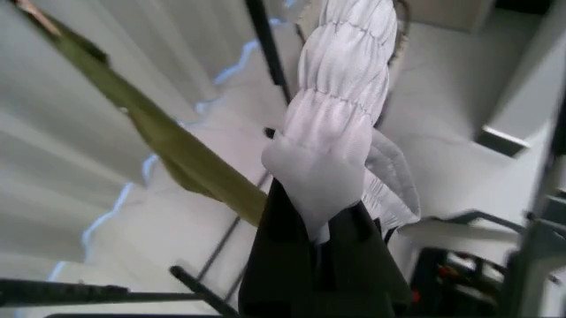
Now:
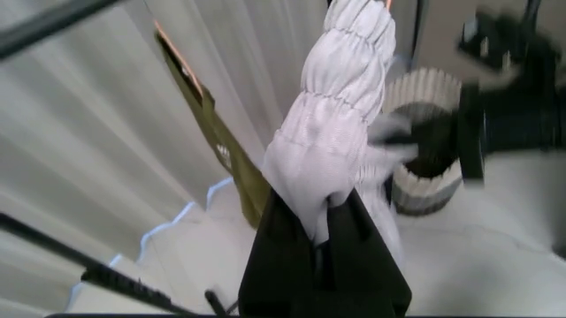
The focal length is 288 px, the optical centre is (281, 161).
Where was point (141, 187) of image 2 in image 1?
[61, 182]
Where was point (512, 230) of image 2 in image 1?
[440, 130]
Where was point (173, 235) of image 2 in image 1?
[118, 223]
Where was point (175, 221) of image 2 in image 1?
[116, 208]
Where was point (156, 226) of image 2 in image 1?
[97, 219]
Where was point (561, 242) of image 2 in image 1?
[478, 131]
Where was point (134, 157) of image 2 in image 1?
[38, 150]
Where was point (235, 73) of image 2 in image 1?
[133, 25]
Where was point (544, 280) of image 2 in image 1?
[469, 167]
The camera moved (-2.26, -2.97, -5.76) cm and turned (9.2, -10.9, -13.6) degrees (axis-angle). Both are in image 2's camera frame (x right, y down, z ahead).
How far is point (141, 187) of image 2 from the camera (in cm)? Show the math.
In image 1: (61, 182)
Lens distortion: small
Without the rotation = (61, 182) rotated by (-9.2, 10.9, 13.6) degrees = (132, 183)
Disparity in x = 132 - 141 = -9 px, too small to triangulate
Estimated depth ≈ 133.0 cm
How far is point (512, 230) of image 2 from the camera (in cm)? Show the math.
In image 1: (440, 130)
Lens distortion: small
Without the rotation = (440, 130) rotated by (-9.2, 10.9, 13.6) degrees = (520, 226)
Disparity in x = 520 - 512 = 8 px, too small to triangulate
Estimated depth ≈ 112.8 cm
